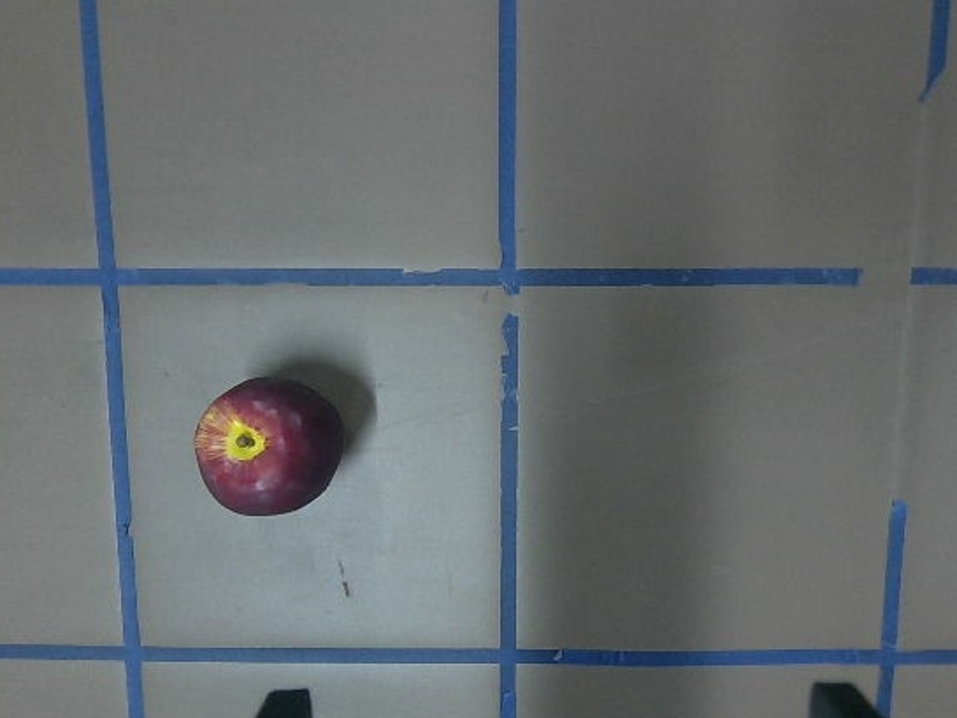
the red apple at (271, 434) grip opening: 8 centimeters.
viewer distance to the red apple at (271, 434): 42 centimeters.
